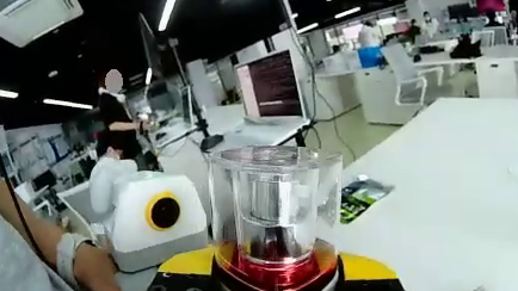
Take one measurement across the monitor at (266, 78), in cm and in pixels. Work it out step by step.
True span ≈ 21.1 cm
Opposite edges: (261, 57), (276, 115)
Span in pixels = √((276 − 261)² + (115 − 57)²) = 60 px
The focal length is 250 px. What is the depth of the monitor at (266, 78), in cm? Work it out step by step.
Distance from the camera = focal length × true span / span in pixels = 250 × 21.1 / 60 = 87.9 cm
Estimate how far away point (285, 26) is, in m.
0.590
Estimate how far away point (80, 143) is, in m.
3.885
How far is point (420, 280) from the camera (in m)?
0.283
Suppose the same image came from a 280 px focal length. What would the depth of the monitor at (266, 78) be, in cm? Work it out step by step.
Distance from the camera = focal length × true span / span in pixels = 280 × 21.1 / 60 = 98.5 cm
